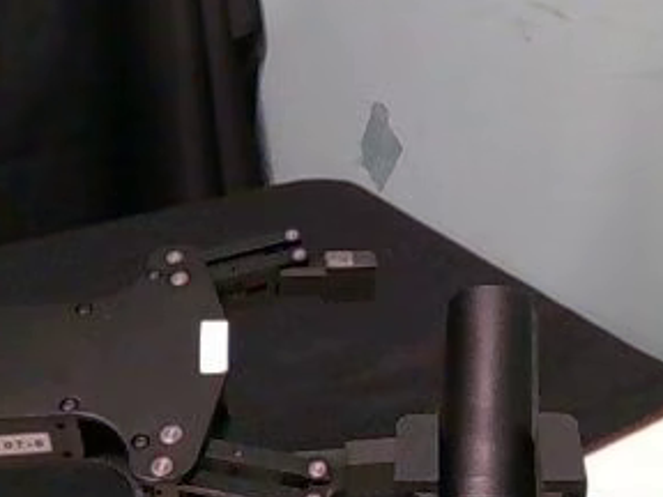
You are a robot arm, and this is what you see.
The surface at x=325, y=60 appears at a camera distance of 79.7 cm.
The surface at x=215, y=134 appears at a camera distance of 92.5 cm.
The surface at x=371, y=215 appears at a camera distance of 73.1 cm.
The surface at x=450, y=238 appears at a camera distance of 67.5 cm.
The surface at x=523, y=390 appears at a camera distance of 16.8 cm.
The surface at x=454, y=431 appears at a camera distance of 16.5 cm.
